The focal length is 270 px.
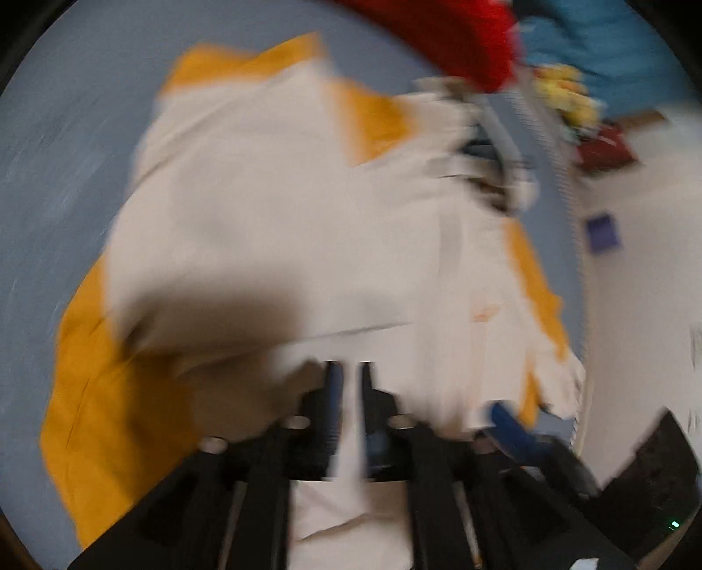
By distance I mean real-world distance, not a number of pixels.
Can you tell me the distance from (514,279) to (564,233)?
0.706m

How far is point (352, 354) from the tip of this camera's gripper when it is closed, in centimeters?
7.6

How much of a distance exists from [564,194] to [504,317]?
113.8 centimetres

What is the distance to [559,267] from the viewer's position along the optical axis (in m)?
0.635

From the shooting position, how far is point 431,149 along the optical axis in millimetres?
263

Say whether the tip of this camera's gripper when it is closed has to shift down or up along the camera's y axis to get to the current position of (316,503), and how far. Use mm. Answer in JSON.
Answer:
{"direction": "down", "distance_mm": 117}

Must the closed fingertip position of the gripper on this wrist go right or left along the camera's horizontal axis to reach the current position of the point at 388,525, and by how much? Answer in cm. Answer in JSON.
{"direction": "right", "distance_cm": 3.7}

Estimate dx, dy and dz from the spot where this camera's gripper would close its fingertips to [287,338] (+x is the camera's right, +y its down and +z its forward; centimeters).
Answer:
(-4.1, -0.7, 4.5)

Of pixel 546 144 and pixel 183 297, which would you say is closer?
pixel 183 297

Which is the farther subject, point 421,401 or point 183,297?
point 421,401

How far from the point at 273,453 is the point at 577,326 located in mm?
1090

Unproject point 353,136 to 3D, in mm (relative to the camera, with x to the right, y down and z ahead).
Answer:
(4, -155, 227)

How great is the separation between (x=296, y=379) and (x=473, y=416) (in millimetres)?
235

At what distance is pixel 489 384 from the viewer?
311 mm

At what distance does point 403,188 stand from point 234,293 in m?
0.191

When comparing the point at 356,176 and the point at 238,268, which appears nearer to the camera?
the point at 238,268

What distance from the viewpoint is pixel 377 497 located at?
0.189 meters

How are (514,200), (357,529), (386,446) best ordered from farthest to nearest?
(514,200) → (357,529) → (386,446)

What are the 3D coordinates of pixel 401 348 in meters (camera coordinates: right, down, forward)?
(0.046, 0.045, 0.234)

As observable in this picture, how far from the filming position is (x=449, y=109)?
0.241m

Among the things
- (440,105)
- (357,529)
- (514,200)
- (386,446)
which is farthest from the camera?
(514,200)

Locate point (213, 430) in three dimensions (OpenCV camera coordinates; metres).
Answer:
(-0.084, 0.083, 0.139)

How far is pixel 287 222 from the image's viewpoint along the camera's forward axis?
18.1cm

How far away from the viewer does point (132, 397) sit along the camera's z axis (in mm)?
113

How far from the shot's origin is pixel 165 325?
127mm

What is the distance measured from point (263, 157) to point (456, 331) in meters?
0.254

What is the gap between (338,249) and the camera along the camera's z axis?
0.679 feet
